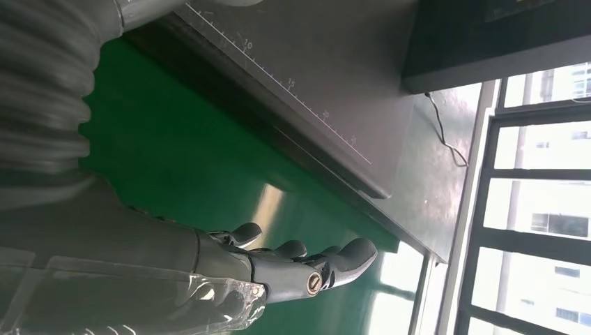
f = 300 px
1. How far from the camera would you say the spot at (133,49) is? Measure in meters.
Roughly 0.220 meters.
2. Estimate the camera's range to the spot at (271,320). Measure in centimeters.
Roughly 33.0 centimeters.
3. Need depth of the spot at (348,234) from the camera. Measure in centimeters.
Roughly 40.8 centimeters.
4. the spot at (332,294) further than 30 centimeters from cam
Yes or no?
Yes.
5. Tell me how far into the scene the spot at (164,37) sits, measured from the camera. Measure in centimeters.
Roughly 19.9 centimeters.
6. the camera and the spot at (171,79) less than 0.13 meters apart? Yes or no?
No.
